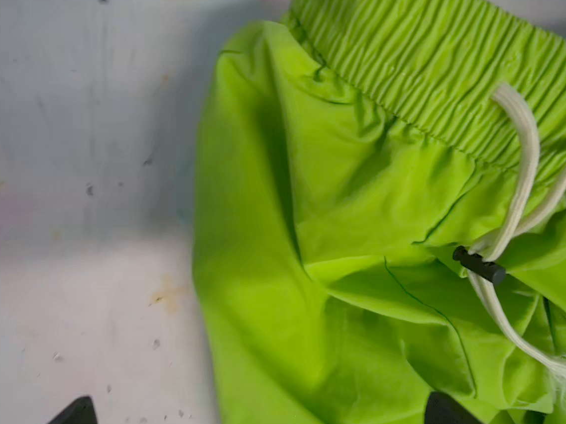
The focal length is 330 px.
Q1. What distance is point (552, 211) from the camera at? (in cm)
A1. 18.6

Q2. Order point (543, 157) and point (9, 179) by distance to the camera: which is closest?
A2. point (543, 157)

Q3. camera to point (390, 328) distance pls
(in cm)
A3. 21.0

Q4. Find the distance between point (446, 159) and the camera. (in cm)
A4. 17.8

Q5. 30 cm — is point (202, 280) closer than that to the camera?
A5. yes

